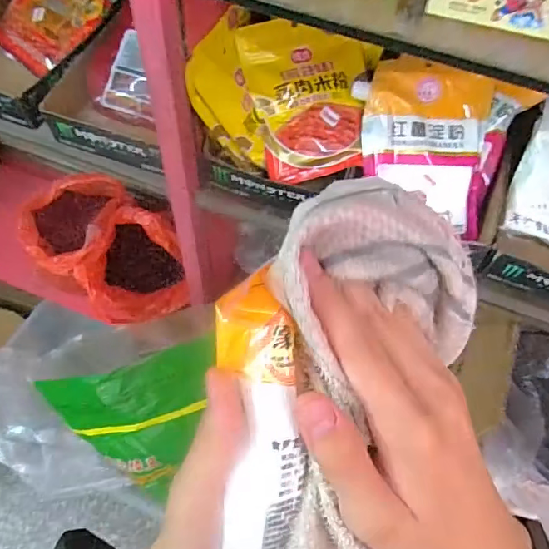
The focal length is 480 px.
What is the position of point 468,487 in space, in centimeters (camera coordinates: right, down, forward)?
(8.5, 9.4, 21.3)

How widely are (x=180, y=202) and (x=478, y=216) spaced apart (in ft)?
1.213

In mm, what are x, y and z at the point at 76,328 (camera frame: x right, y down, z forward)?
(-484, 131, 1183)

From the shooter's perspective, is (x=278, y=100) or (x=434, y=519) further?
(x=278, y=100)

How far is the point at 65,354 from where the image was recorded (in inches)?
29.22

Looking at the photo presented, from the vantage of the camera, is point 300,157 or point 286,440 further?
point 300,157

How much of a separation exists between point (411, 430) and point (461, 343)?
0.097 m

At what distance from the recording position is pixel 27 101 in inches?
23.73

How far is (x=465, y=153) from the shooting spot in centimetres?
55.8

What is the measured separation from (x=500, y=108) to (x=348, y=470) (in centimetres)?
49.7

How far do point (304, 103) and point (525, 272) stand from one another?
31.4 centimetres

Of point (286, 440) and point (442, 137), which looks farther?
point (442, 137)

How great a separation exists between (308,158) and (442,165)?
156mm

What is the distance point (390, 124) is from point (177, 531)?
1.577 ft

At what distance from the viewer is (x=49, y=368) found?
71.7 cm

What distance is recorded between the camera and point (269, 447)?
7.96 inches

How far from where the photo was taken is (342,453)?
0.192 meters

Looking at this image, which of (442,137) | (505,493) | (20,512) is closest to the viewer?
(442,137)

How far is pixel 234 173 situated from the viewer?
1.878ft

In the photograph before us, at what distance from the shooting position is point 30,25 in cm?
69.2

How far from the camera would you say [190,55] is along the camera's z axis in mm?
474

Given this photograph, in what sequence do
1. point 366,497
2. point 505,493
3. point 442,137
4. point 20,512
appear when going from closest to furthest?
point 366,497
point 442,137
point 505,493
point 20,512

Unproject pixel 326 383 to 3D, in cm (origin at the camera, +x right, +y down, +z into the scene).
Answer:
(2.2, 4.7, 20.9)
